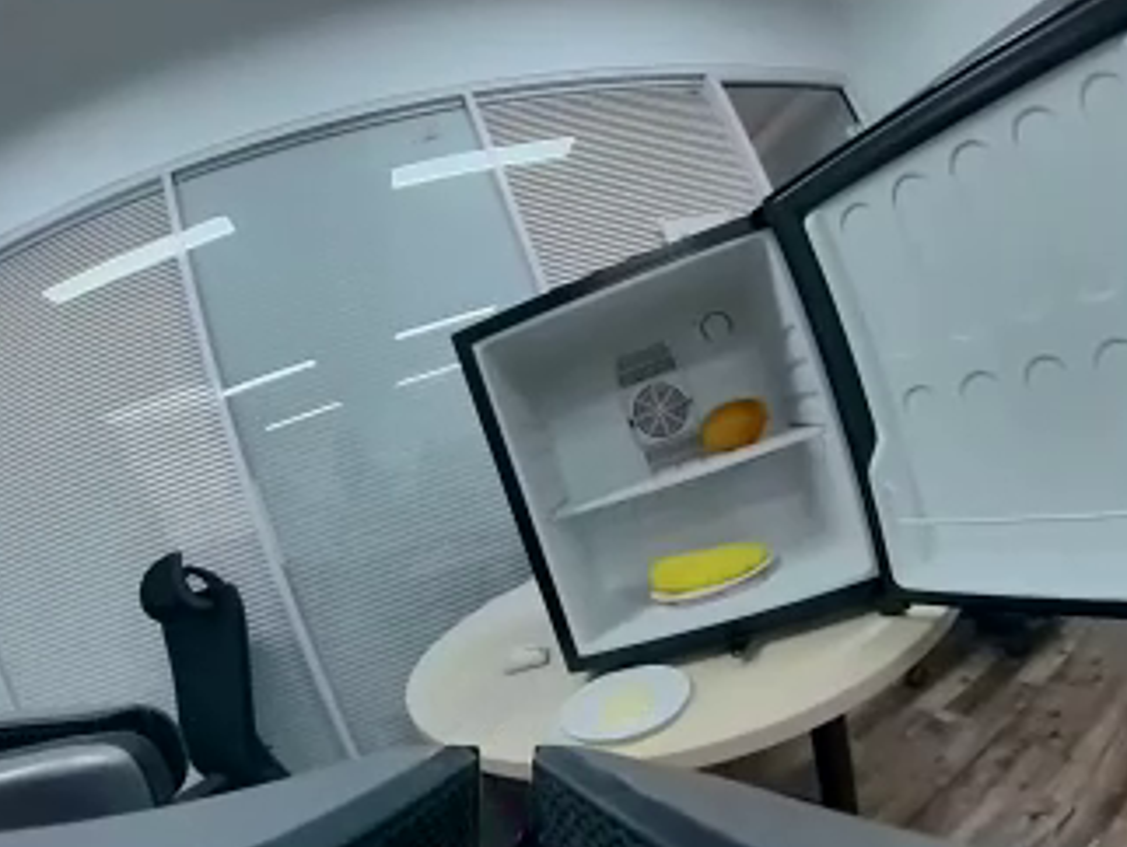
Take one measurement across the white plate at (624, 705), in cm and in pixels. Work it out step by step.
Real size ~ 14.7 cm
Edges: (567, 731), (686, 680)
Size in pixels = sqrt((686 - 567)**2 + (731 - 680)**2) = 129 px
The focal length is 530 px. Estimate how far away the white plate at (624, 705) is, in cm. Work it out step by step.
Depth = focal length * real size / size in pixels = 530 * 14.7 / 129 = 60.4 cm
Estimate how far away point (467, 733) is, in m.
0.656
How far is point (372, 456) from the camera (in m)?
1.597
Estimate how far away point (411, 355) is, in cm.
163.0
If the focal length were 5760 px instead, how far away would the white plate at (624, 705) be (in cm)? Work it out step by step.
Depth = focal length * real size / size in pixels = 5760 * 14.7 / 129 = 656.4 cm
